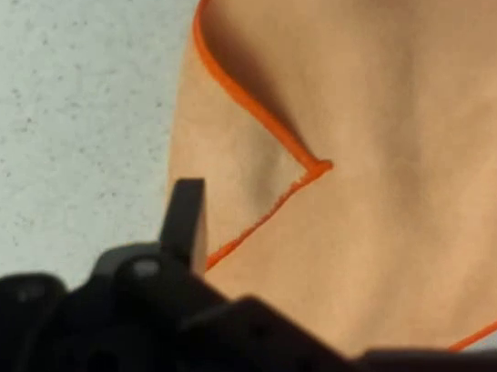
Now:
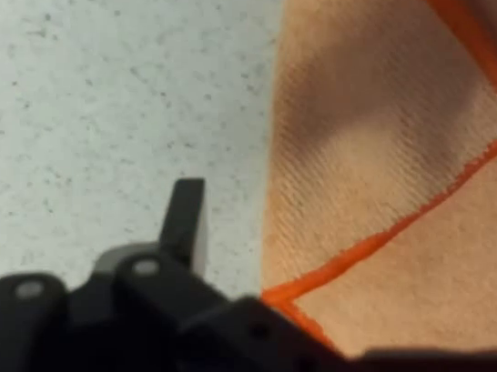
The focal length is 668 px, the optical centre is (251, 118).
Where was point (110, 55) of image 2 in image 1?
[67, 142]
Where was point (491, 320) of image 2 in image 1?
[304, 294]
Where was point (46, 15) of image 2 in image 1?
[29, 121]
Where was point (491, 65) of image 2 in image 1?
[288, 141]
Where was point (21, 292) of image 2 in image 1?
on the gripper
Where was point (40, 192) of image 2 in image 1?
[10, 232]
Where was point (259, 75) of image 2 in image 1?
[159, 151]
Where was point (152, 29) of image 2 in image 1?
[95, 127]
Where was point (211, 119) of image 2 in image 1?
[129, 178]
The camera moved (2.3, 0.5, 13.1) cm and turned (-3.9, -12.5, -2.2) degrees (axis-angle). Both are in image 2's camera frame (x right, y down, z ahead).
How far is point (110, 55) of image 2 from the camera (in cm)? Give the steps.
Match in image 1: (67, 142)
Lens distortion: small
With the camera's turn undone = (67, 142) rotated by (3.9, 12.5, 2.2) degrees = (217, 92)
Parallax in x = 217 - 110 = 107 px
Pixels from centre = 217 - 251 = -34 px
Depth = (focal length * move right - pixels from centre * move ahead) / parallax = (668 * 2.3 - (-34) * 13.1) / 107 = (1536.4 - (-445.4)) / 107 = 1981.8 / 107 = 18.5 cm
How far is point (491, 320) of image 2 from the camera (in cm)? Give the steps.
Match in image 1: (304, 294)
Lens distortion: small
With the camera's turn undone = (304, 294) rotated by (3.9, 12.5, 2.2) degrees = (447, 257)
Parallax in y = 257 - 320 = -63 px
Pixels from centre = 257 - 118 = 139 px
Depth = (focal length * move down - pixels from centre * move ahead) / parallax = (668 * 0.5 - 139 * 13.1) / (-63) = (334 - 1820.9) / (-63) = -1486.9 / (-63) = 23.6 cm
